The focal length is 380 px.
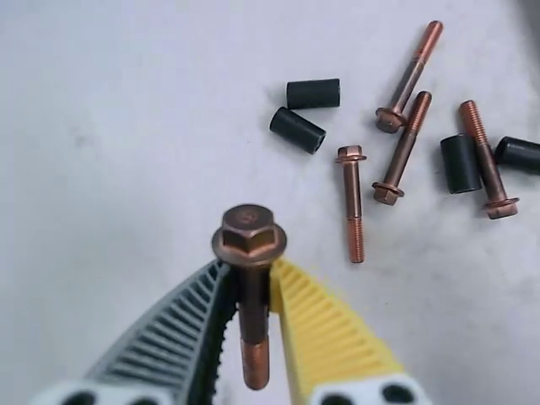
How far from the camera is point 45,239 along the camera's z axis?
0.293 m

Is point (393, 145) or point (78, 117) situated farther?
point (78, 117)

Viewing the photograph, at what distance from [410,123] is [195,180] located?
15.0 cm

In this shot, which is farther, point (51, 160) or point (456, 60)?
point (51, 160)

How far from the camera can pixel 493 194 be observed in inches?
8.85

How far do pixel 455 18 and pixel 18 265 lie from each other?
1.177ft

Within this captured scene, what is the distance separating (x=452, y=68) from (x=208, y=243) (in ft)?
0.649

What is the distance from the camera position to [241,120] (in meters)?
0.270

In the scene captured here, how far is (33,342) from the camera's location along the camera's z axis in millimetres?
288

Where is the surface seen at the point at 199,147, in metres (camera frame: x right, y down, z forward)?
(-0.052, -0.041, 0.275)

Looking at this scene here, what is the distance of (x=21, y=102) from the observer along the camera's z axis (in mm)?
305

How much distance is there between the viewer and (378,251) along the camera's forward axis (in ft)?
0.809

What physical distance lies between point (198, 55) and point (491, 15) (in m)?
0.196

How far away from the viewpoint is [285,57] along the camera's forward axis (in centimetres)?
26.6

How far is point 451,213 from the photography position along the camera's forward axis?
0.239m

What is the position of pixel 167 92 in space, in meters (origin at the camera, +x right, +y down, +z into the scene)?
(-0.076, -0.083, 0.282)
